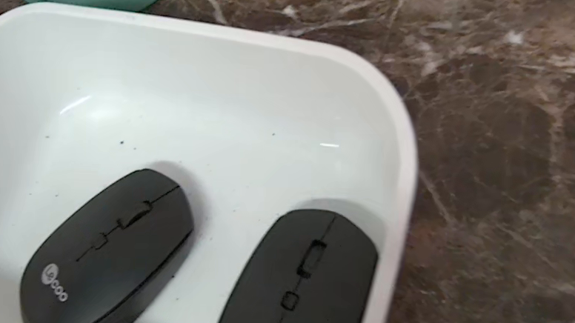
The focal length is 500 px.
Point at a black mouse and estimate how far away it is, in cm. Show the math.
Position in the image: (101, 267)
Endpoints: (61, 224), (148, 304)
Span in pixels = √((148 − 61)² + (304 − 224)²) = 118 px
Physical span ≈ 5.8 cm
Depth = focal length × physical span ÷ span in pixels = 500 × 5.8 ÷ 118 = 24.6 cm
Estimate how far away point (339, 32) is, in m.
0.279
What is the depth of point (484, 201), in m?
0.226
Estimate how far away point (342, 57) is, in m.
0.193
